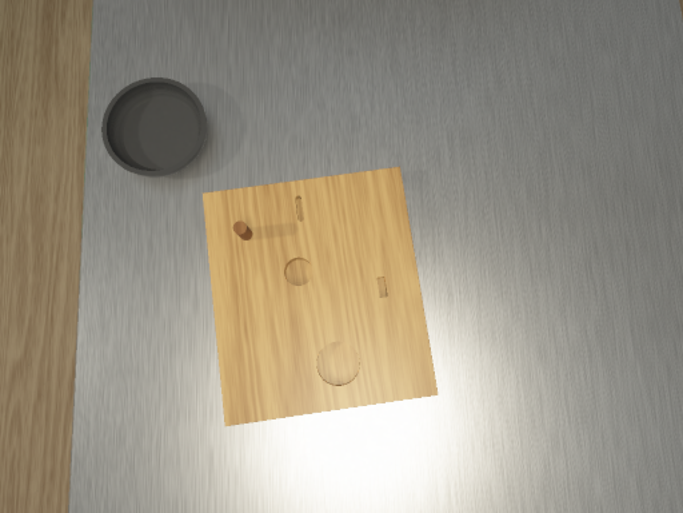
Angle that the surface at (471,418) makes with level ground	0°
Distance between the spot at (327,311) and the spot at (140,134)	21 cm
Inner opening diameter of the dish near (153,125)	7 cm
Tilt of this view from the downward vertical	9°
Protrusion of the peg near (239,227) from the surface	2 cm
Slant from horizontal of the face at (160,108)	0°
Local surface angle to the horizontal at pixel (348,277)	0°
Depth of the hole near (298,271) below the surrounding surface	1 cm
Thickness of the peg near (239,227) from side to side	1 cm
